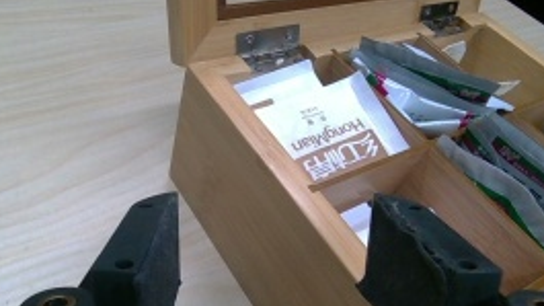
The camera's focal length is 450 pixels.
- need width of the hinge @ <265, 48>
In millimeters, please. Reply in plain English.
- The physical width of the hinge @ <265, 48> comes out to 20 mm.
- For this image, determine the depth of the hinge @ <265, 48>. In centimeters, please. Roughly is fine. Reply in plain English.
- The z-distance from the camera to the hinge @ <265, 48> is 21 cm.
